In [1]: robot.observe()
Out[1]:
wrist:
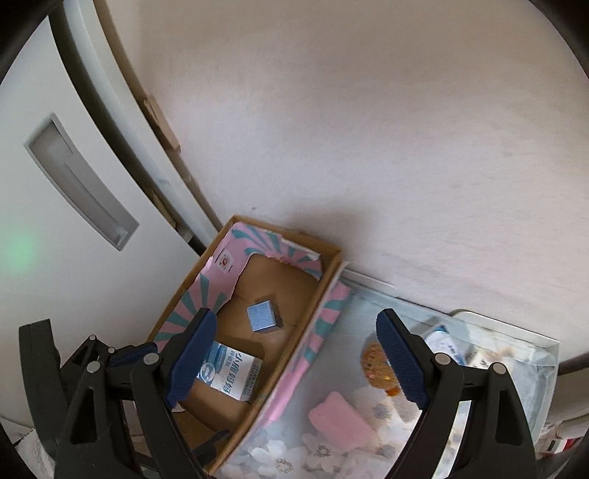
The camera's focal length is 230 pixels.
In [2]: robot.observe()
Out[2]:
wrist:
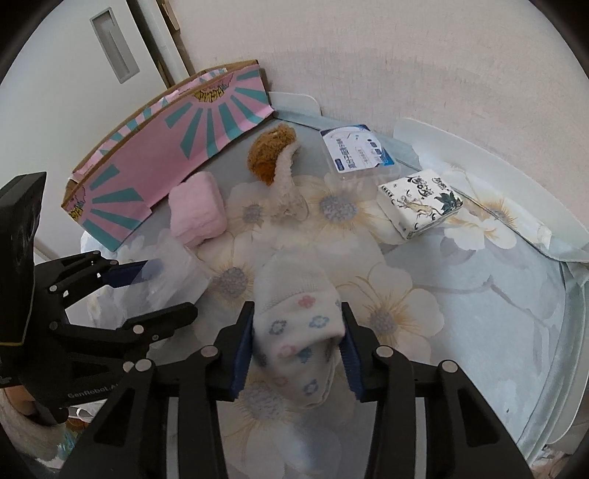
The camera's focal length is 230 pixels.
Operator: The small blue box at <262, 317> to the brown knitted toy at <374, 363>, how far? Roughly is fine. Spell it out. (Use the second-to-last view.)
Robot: Sixteen centimetres.
